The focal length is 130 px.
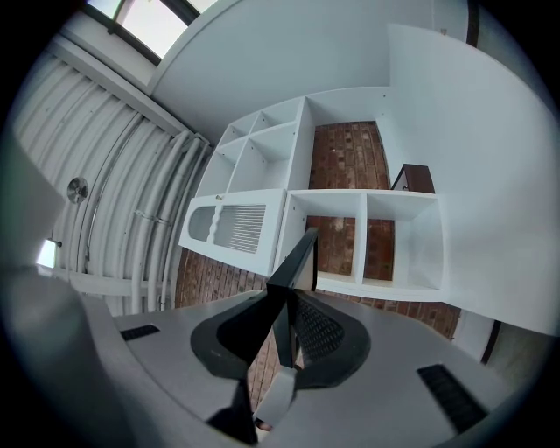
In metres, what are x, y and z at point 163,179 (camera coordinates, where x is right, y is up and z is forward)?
(-1.098, 0.395, 0.942)

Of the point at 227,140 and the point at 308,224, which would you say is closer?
the point at 308,224

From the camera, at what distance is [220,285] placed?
0.84m

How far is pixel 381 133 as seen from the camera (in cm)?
57.9

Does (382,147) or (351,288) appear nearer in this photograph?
(351,288)

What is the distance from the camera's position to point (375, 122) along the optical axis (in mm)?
642

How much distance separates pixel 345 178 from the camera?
0.70 metres

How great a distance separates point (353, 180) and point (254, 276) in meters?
0.80

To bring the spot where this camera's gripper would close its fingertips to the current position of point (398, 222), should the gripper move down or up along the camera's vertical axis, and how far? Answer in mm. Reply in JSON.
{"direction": "up", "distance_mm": 53}

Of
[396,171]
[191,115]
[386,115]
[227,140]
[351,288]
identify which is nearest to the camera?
[351,288]

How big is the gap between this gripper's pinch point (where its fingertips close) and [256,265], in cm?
32.8

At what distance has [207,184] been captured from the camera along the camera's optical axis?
0.80 metres

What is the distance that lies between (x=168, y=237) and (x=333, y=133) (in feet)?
5.60

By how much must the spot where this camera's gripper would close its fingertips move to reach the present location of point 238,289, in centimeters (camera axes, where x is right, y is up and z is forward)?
(-27.7, -37.6, 67.1)

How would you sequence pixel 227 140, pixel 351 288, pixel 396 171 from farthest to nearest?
pixel 227 140 → pixel 396 171 → pixel 351 288

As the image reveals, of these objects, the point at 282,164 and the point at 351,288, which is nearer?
the point at 351,288

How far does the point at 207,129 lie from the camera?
1.24 metres

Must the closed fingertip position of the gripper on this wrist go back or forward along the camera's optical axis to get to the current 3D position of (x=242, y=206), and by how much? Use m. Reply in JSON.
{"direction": "forward", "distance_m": 0.413}

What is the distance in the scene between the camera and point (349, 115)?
0.67 meters

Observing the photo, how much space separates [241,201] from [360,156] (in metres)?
0.74

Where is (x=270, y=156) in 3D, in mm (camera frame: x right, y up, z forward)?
(-78, 442, 822)

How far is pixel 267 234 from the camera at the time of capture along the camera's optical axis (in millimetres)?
428

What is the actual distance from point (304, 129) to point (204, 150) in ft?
4.31

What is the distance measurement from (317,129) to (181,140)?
1.32 m

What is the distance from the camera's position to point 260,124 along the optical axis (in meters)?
0.76

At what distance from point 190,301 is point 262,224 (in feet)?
3.75

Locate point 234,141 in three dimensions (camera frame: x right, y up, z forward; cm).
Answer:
(-31.6, 53.2, 75.7)
